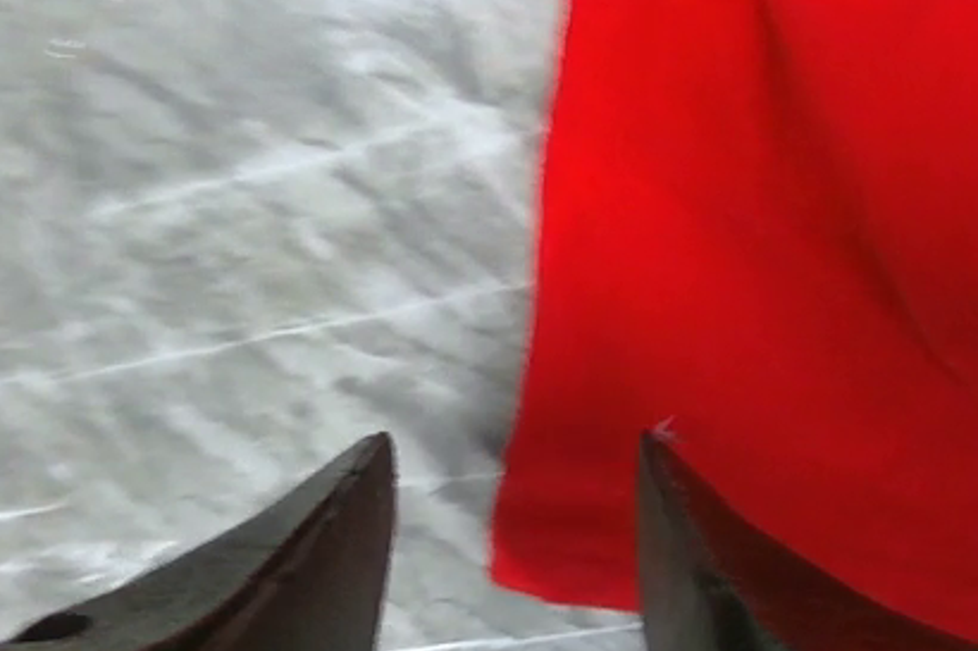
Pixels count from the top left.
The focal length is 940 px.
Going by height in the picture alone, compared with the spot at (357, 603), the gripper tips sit higher.
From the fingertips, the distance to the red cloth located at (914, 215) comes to 7 cm.
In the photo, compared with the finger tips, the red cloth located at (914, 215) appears higher.
